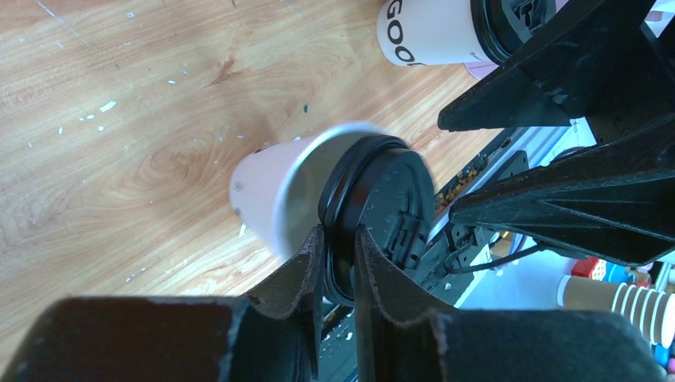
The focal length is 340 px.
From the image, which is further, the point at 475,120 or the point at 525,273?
the point at 525,273

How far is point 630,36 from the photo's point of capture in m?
0.14

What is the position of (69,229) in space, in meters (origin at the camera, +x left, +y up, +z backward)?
(0.154, -0.020, -0.190)

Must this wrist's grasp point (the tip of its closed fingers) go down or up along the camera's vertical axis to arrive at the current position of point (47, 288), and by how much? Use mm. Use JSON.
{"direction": "down", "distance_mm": 35}

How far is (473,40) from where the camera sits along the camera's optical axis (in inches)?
9.37

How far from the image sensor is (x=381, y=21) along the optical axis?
0.30 metres

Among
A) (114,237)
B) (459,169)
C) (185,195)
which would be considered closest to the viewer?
(114,237)

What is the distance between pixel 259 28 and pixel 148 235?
0.523 feet

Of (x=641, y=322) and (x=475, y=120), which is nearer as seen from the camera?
(x=475, y=120)

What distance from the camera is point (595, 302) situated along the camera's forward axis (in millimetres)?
615

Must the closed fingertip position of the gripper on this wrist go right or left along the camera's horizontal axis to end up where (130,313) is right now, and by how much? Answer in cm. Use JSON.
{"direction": "left", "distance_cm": 1.9}

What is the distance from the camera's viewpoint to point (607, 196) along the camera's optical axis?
12.7 cm

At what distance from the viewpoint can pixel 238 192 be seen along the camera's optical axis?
9.00 inches

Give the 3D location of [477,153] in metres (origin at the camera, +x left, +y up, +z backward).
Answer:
(-0.171, 0.053, -0.438)

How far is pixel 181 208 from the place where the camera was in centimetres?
22.6

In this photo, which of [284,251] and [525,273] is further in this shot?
[525,273]

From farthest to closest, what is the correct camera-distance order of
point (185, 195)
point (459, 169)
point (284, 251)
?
point (459, 169), point (185, 195), point (284, 251)

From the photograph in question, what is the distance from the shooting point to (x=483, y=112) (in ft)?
0.59

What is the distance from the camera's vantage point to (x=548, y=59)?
0.499 ft

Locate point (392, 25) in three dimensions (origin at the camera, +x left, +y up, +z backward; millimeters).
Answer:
(-42, 143, -291)

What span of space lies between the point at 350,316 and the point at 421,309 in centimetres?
28.1

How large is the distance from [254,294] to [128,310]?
0.158 ft

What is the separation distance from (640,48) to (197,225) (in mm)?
257

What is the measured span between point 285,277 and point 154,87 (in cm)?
17.6

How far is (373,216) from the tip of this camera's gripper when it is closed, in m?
0.02

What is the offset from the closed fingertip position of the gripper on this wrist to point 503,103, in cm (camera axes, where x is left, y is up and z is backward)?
(-8.2, 6.4, -2.4)

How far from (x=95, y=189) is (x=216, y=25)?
4.98 inches
